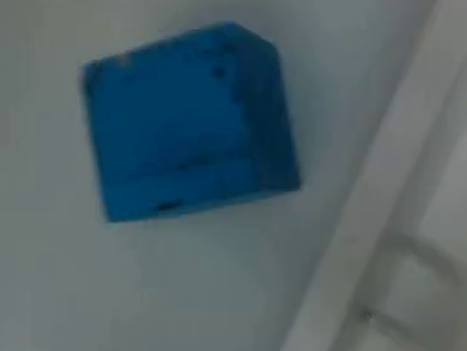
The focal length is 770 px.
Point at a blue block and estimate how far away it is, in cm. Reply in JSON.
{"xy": [189, 118], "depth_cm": 22.5}
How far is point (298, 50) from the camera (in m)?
0.268
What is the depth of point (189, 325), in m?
0.286
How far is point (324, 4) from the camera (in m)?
0.264
